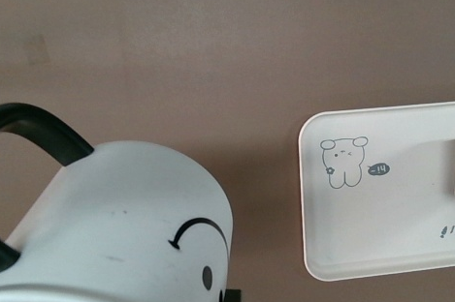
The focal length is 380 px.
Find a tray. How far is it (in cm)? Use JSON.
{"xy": [383, 213], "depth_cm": 48.2}
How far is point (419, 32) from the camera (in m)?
0.439
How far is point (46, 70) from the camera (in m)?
0.416
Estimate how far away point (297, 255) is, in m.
0.485
